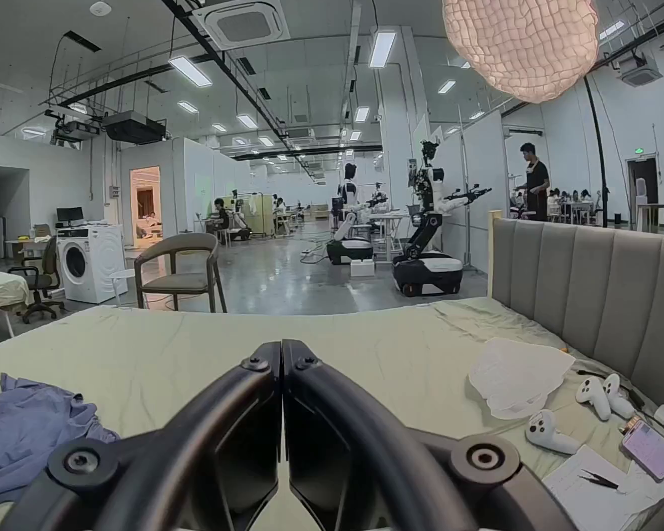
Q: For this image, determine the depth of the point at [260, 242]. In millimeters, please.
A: Approximately 7307 mm.
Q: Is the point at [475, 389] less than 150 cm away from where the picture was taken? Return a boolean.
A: true
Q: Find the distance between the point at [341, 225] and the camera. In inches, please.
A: Estimated at 172.1 in.
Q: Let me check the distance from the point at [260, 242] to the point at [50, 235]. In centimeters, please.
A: Around 573.9 cm.
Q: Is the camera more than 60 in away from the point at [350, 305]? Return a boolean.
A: true
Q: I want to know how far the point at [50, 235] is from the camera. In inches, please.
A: It's 186.7 in away.
